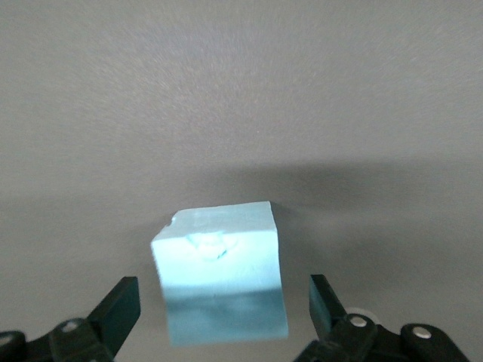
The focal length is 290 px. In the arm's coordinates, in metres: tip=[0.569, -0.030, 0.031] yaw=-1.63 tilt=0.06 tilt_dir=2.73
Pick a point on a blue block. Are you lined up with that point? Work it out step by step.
Blue block: at (215, 254)
Going straight down, the gripper lands at: (225, 294)
Gap right in the image ≈ -0.002 m
Gap up in the image ≈ 0.033 m
Image right, in the arm's axes = (cos(yaw), sin(yaw)) = (cos(-1.63), sin(-1.63)) = (-0.059, -0.998)
Image up, in the arm's axes = (-sin(yaw), cos(yaw)) = (0.998, -0.059)
Move = gap right * image right + gap up * image up = -0.002 * (-0.059, -0.998) + 0.033 * (0.998, -0.059) = (0.033, 0.000) m
New position = tip + move = (0.569, -0.030) + (0.033, 0.000) = (0.602, -0.030) m
Length of the move = sqrt(0.033^2 + 0.000^2) = 0.033 m
Lined up (within 0.02 m)? 0.033 >= 0.02, so no
